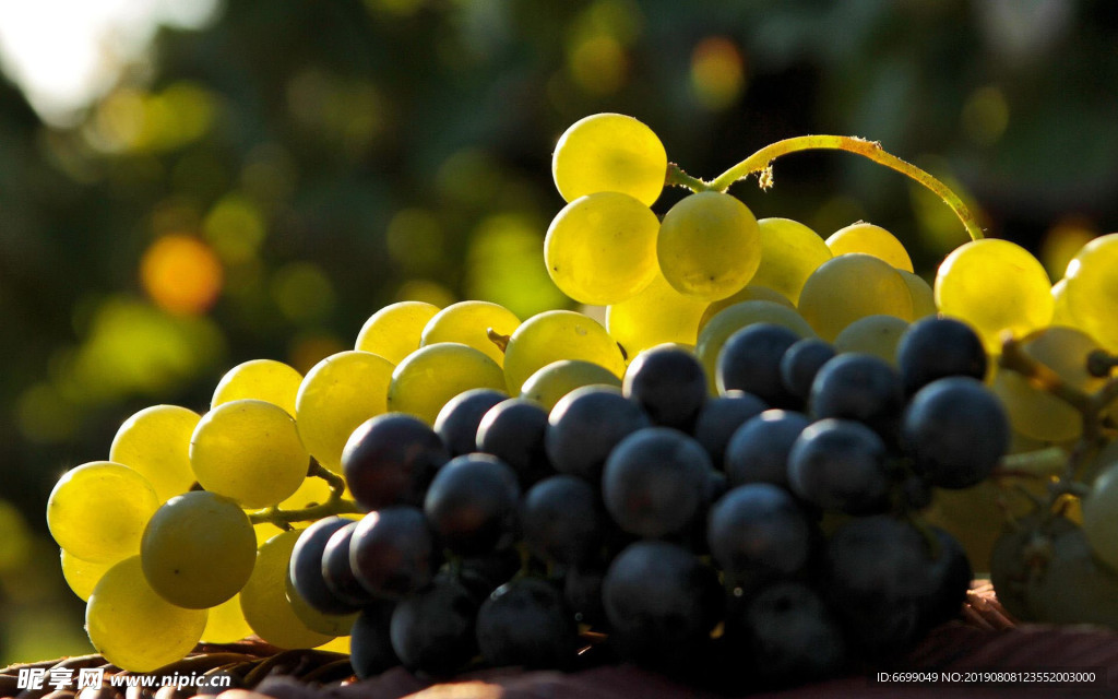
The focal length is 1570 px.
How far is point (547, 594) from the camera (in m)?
0.234
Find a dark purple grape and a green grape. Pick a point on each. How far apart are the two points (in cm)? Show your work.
Dark purple grape: pixel (655, 481), depth ≈ 22.3 cm
Green grape: pixel (558, 345), depth ≈ 27.1 cm
Difference across the image ≈ 2.4 cm
Depth difference = 27.1 - 22.3 = 4.8 cm
Straight-line distance = √(difference across the image² + depth difference²) = √(2.4² + 4.8²) = 5.4 cm
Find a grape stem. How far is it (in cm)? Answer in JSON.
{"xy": [827, 142], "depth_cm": 29.8}
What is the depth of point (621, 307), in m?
0.296
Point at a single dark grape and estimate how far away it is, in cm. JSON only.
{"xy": [955, 431], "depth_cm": 21.9}
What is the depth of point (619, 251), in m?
0.284
